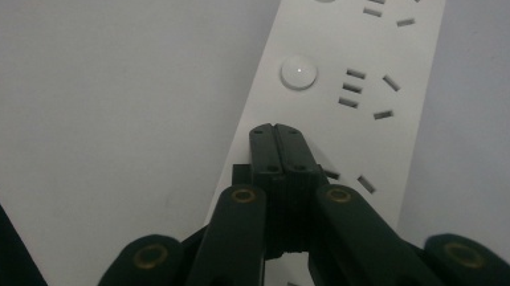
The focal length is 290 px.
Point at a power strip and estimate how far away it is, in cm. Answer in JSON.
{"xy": [341, 81], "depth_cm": 11.2}
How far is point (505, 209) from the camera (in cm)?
13.2
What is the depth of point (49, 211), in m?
0.138
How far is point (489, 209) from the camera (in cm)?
13.2
